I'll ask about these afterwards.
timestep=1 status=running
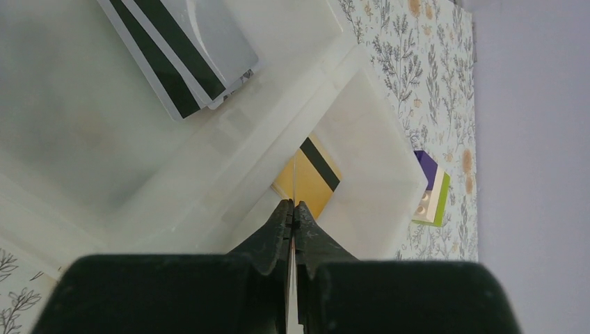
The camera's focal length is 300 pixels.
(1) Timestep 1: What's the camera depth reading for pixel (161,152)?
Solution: 17.4 centimeters
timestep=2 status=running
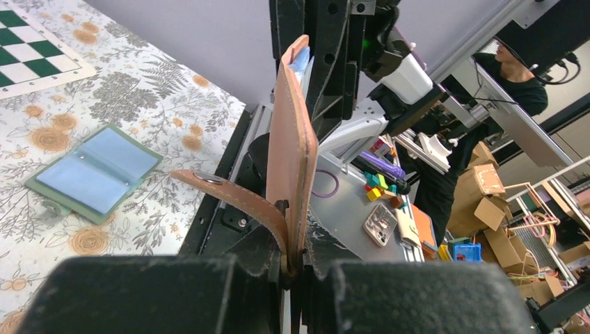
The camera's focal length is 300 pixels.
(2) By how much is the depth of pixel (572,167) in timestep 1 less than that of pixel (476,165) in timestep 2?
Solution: 283.6 centimeters
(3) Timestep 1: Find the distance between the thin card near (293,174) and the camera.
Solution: 22.8 centimeters
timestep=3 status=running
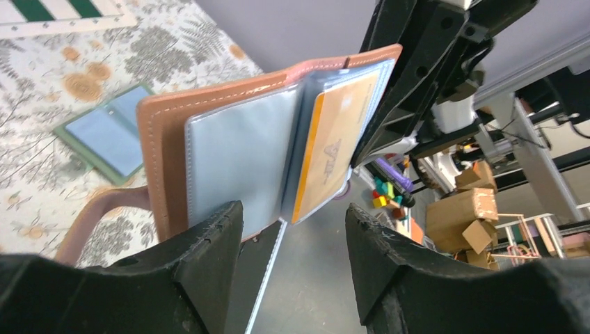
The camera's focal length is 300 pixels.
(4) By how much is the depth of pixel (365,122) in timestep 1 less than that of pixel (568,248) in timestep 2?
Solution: 287.1 centimeters
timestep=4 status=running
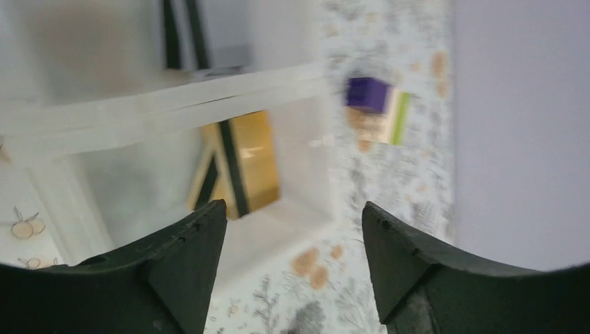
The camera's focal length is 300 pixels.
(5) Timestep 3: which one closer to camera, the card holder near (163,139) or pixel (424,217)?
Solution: The card holder near (163,139)
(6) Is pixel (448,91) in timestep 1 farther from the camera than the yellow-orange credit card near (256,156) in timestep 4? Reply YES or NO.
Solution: YES
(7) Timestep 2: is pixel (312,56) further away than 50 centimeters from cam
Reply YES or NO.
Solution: NO
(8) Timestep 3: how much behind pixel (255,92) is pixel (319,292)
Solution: 46.0 centimeters
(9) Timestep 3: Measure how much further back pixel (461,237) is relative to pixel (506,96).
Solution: 221.0 centimeters
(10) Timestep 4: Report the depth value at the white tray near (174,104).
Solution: 14.7 centimeters
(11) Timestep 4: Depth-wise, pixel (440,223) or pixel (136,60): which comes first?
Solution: Pixel (136,60)
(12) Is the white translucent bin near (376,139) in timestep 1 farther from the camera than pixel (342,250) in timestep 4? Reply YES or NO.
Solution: NO
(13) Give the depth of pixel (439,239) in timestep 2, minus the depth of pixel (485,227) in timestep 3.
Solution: -146.2 centimeters
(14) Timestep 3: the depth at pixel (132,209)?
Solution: 39.9 centimeters
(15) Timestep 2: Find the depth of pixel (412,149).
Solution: 131.3 centimeters
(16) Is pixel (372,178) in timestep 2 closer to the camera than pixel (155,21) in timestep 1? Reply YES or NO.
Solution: NO
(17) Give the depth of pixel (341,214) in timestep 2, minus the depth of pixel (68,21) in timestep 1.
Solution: 58.6 centimeters
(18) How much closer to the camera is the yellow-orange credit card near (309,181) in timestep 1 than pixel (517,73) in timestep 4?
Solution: 18.0 centimeters
